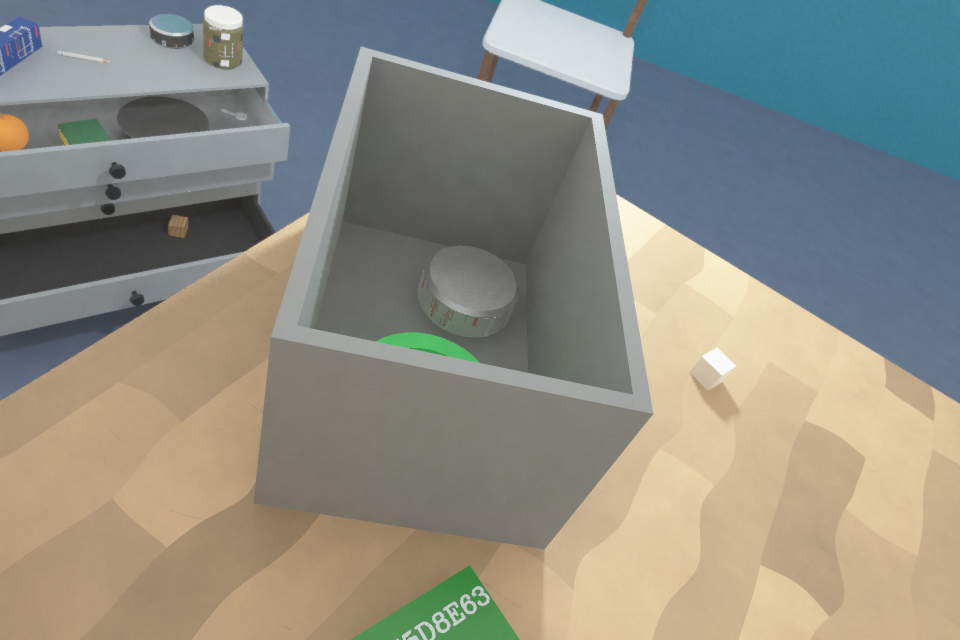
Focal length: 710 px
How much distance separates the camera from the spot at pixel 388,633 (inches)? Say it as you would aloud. sixteen inches
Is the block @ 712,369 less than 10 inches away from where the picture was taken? no
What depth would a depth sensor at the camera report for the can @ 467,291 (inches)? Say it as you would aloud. twenty-three inches
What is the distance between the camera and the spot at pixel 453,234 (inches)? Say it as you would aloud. twenty-six inches
